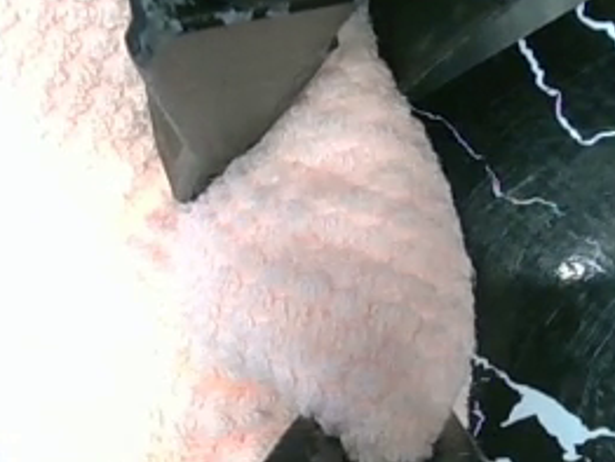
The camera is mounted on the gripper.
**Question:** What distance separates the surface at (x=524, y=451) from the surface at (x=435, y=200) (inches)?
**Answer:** Roughly 2.5 in

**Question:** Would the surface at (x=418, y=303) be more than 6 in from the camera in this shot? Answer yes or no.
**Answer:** No

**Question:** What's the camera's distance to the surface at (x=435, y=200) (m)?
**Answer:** Roughly 0.126 m

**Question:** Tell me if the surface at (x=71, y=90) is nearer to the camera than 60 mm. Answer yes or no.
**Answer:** No

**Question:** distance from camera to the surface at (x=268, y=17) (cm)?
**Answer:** Roughly 8.5 cm

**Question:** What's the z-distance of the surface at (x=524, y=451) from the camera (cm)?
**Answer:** Roughly 16.6 cm

